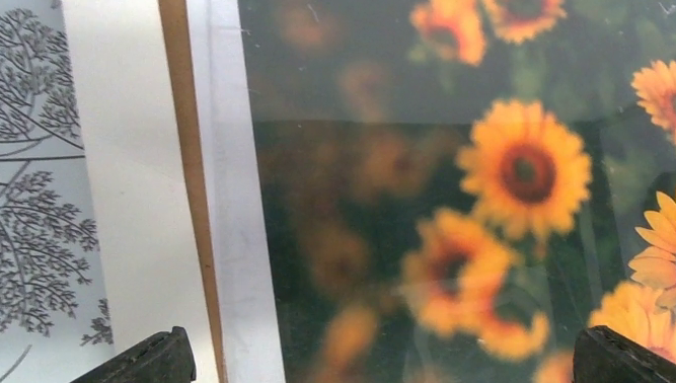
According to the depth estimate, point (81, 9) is 145 mm from the camera.
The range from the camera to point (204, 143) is 149 mm.
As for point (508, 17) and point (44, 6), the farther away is point (508, 17).
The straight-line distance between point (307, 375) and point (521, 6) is 169 mm.
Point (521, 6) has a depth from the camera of 182 mm.
